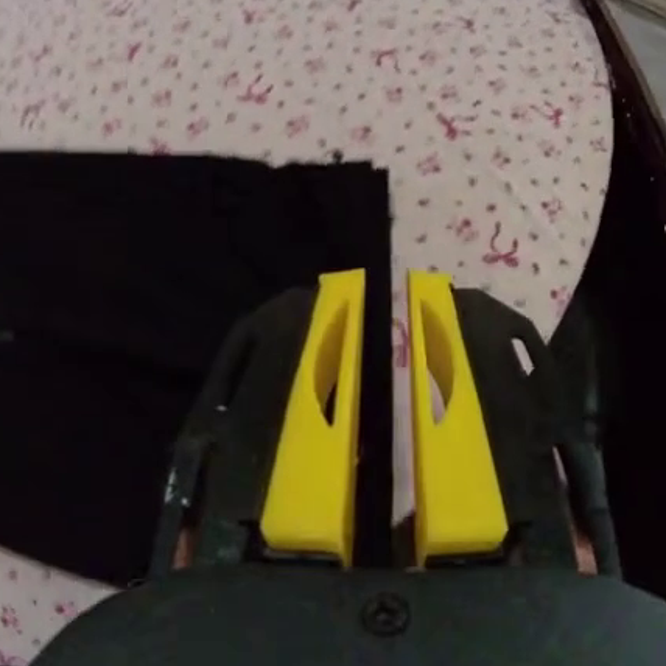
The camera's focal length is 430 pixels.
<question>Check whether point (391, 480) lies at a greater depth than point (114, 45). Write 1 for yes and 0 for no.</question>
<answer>0</answer>
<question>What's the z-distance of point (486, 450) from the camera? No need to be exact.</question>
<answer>7 cm</answer>
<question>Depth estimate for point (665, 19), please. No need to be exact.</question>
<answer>31 cm</answer>
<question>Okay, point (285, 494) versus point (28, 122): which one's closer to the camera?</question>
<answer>Point (285, 494)</answer>
